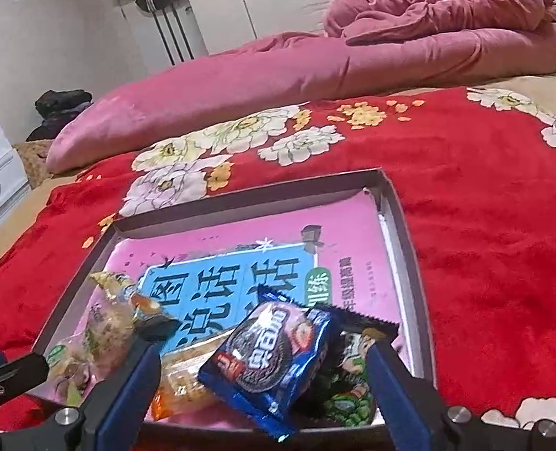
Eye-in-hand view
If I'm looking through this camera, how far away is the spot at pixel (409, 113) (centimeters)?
Relative to the camera, the spot at pixel (409, 113) sits at a depth of 42.5 centimeters.

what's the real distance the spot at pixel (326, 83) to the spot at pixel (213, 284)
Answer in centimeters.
Between the spot at pixel (326, 83) and the spot at pixel (213, 284), the distance is 47.3 centimeters.

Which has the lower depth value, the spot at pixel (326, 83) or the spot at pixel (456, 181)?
In this photo, of the spot at pixel (326, 83) and the spot at pixel (456, 181), the one closer to the camera is the spot at pixel (456, 181).

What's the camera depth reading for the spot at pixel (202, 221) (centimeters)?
From the viewpoint of this photo, the spot at pixel (202, 221) is 34.9 centimeters away.

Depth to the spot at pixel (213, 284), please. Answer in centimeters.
The depth of the spot at pixel (213, 284) is 27.3 centimeters.

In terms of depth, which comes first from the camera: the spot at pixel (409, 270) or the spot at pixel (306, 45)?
When the spot at pixel (409, 270) and the spot at pixel (306, 45) are compared by distance to the camera, the closer is the spot at pixel (409, 270).

